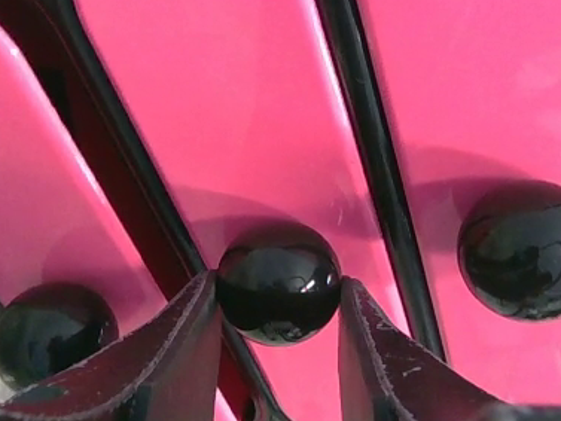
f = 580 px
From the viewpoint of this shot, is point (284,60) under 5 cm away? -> No.
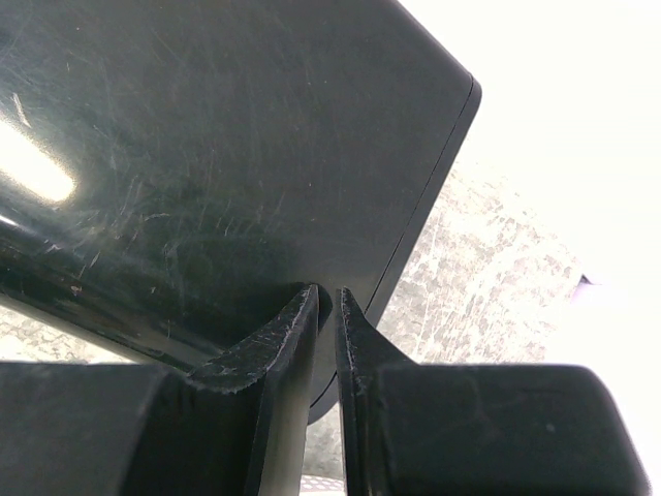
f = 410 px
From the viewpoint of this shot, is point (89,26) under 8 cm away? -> No.
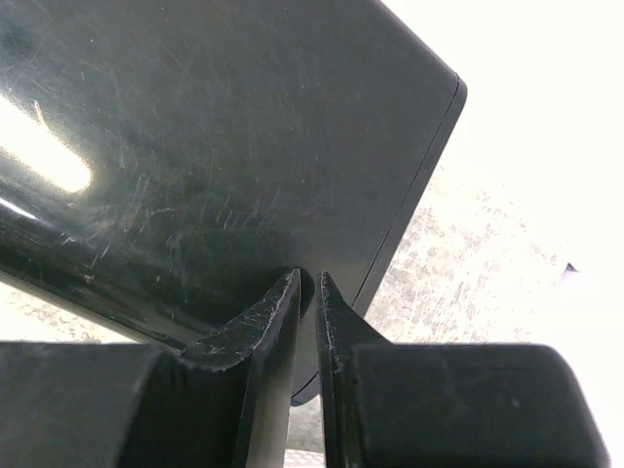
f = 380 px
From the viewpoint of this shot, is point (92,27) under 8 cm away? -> No.
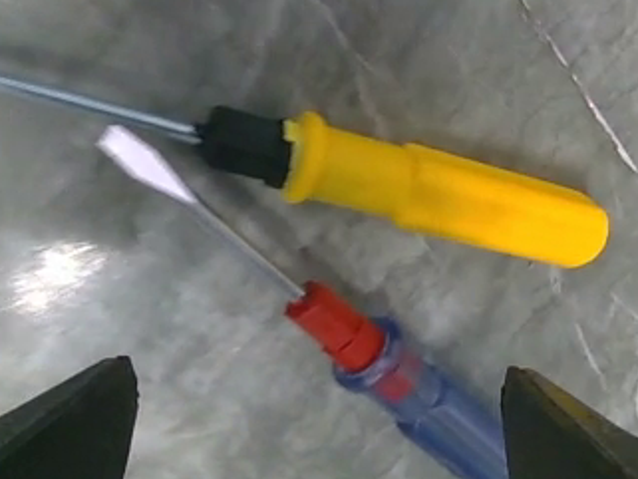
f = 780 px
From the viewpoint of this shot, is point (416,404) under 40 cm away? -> Yes.
